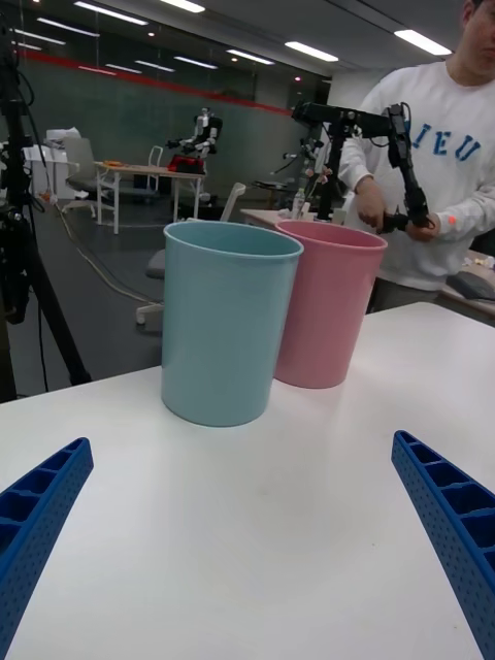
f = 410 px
Q1. Judging by depth only, is the person at (434, 175) nearer to the viewer than the spot at (419, 493)?
A1. No

Q2. Let me know the depth of the spot at (241, 626).
A2. That's 0.3 m.

Q3. So is the spot at (51, 245) further from the camera than 1.4 m, would you say?
A3. Yes

